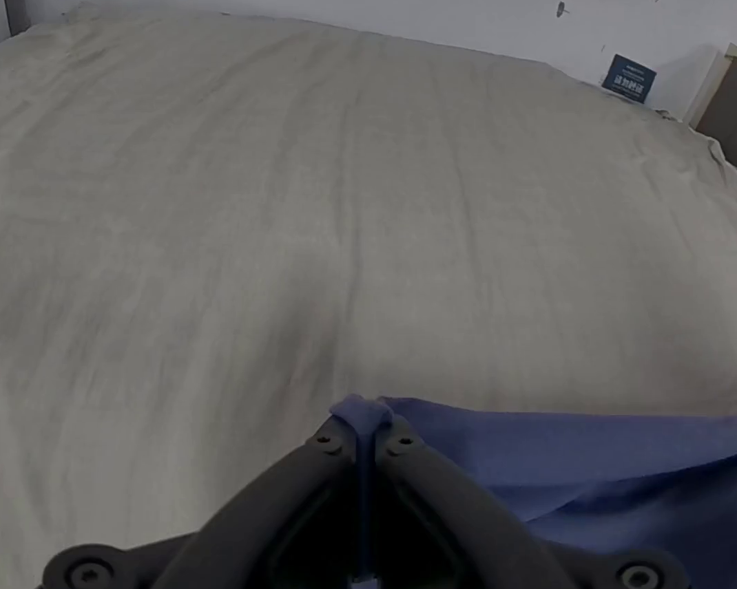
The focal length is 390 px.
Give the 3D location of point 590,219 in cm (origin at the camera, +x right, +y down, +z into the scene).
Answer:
(27.8, -8.7, 43.0)

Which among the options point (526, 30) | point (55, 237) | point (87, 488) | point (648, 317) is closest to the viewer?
point (87, 488)

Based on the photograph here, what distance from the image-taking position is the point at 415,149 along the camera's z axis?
0.443 meters

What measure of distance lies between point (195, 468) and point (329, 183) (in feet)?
0.928

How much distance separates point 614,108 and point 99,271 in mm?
1055

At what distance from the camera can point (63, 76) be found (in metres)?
0.443

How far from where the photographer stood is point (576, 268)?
14.64 inches

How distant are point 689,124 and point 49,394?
157.0 centimetres

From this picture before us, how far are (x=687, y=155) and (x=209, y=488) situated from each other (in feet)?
3.455

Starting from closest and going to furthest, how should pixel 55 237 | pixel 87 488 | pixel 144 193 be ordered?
pixel 87 488, pixel 55 237, pixel 144 193

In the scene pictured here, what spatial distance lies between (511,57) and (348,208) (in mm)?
830

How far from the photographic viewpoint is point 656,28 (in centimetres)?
73.2

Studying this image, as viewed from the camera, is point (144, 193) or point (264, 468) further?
point (144, 193)

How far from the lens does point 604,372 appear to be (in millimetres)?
304

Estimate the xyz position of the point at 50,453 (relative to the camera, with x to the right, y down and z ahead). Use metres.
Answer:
(-0.203, 0.110, 0.186)

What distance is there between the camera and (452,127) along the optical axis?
0.498m

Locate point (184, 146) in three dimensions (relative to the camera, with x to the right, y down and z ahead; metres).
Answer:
(-0.203, -0.157, 0.375)

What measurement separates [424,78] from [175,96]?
1.358ft

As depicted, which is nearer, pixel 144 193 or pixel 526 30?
pixel 144 193

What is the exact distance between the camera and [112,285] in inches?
10.44

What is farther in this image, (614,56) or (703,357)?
(614,56)

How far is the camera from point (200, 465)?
211mm

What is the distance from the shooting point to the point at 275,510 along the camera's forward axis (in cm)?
6.9
